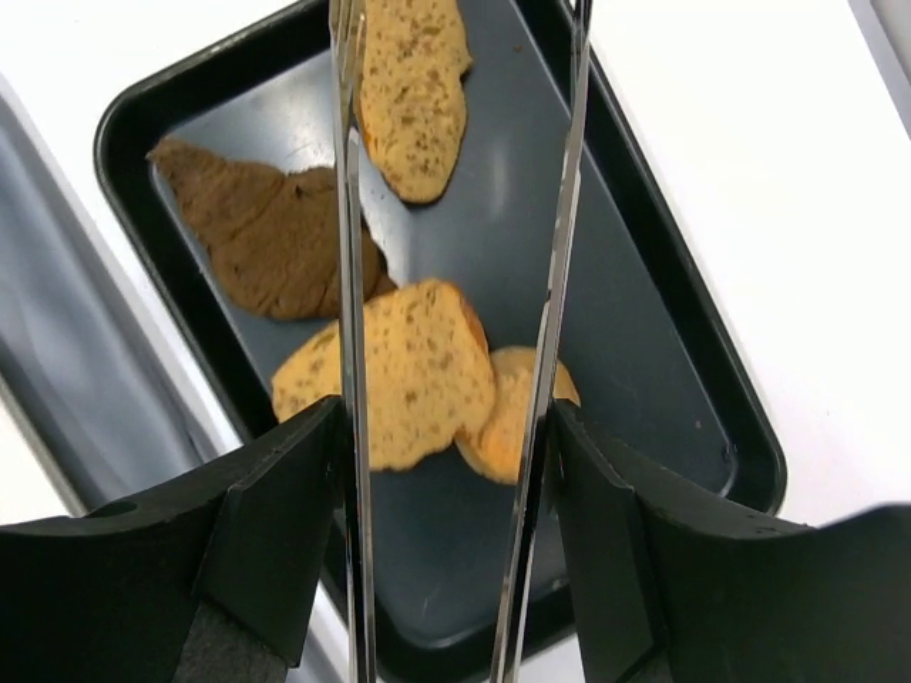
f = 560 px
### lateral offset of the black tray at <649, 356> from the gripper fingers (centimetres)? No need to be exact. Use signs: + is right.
+10

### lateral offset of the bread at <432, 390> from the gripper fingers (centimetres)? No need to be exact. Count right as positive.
-1

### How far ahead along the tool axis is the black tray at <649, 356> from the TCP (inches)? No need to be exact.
4

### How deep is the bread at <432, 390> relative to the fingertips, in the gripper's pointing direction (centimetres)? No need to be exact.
6

